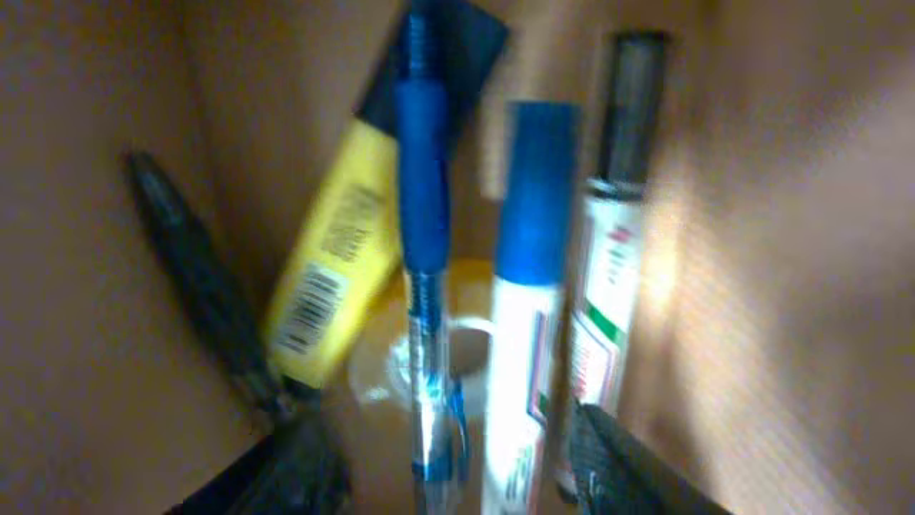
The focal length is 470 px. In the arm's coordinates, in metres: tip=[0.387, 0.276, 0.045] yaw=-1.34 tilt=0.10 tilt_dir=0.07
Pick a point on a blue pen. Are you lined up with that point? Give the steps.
Blue pen: at (416, 215)
Going straight down, the gripper lands at: (451, 344)
Offset right in the picture: about -0.008 m
Offset up in the picture: about 0.039 m
Picture right, in the arm's axes = (cos(yaw), sin(yaw)) = (cos(-1.34), sin(-1.34)) = (0.229, -0.973)
Picture up, in the arm's axes = (-sin(yaw), cos(yaw)) = (0.973, 0.229)
Move = offset right * picture right + offset up * picture up = -0.008 * (0.229, -0.973) + 0.039 * (0.973, 0.229) = (0.036, 0.017) m
Goal = tip + move = (0.387, 0.276) + (0.036, 0.017) = (0.423, 0.293) m
Length of the move = sqrt(0.036^2 + 0.017^2) = 0.040 m
Lined up (within 0.02 m)? 0.040 >= 0.02, so no
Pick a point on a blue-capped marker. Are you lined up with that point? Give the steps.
Blue-capped marker: at (532, 286)
Going straight down, the gripper lands at: (451, 344)
Offset right in the picture: about 0.018 m
Offset up in the picture: about 0.023 m
Picture right, in the arm's axes = (cos(yaw), sin(yaw)) = (cos(-1.34), sin(-1.34)) = (0.229, -0.973)
Picture up, in the arm's axes = (-sin(yaw), cos(yaw)) = (0.973, 0.229)
Move = offset right * picture right + offset up * picture up = 0.018 * (0.229, -0.973) + 0.023 * (0.973, 0.229) = (0.027, -0.012) m
Goal = tip + move = (0.387, 0.276) + (0.027, -0.012) = (0.414, 0.264) m
Length of the move = sqrt(0.027^2 + (-0.012)^2) = 0.030 m
Lined up (within 0.02 m)? 0.030 >= 0.02, so no
